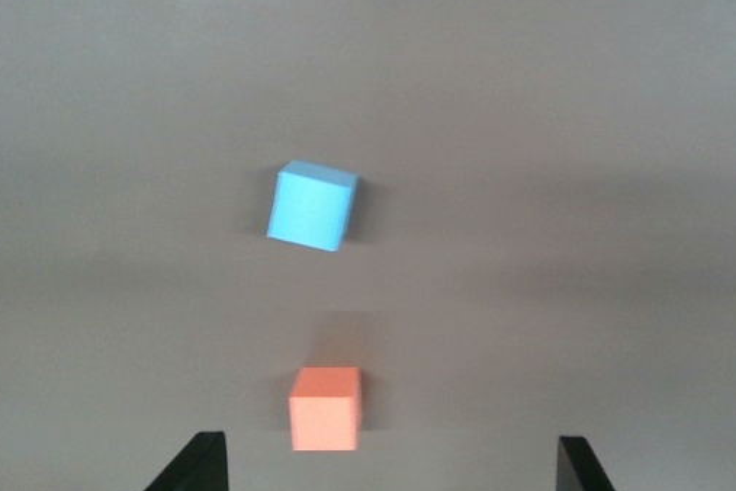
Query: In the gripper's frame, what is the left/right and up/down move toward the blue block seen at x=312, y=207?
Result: 9 cm to the left, then 5 cm up
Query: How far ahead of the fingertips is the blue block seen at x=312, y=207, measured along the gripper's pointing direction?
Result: 34 cm
